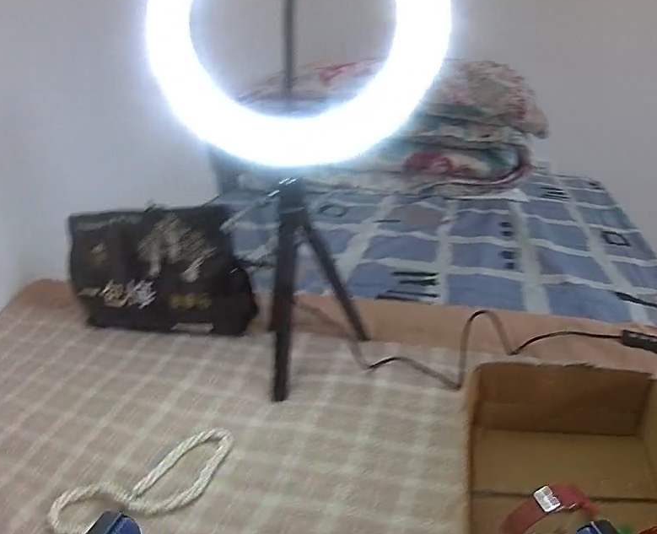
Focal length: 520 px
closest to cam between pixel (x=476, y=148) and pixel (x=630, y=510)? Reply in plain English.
Pixel (x=630, y=510) is in front.

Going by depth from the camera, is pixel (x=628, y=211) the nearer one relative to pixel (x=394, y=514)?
no

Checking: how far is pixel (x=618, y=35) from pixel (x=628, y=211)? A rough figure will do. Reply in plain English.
I'd say 0.58m.

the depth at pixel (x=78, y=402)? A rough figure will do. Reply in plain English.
0.47m or so.

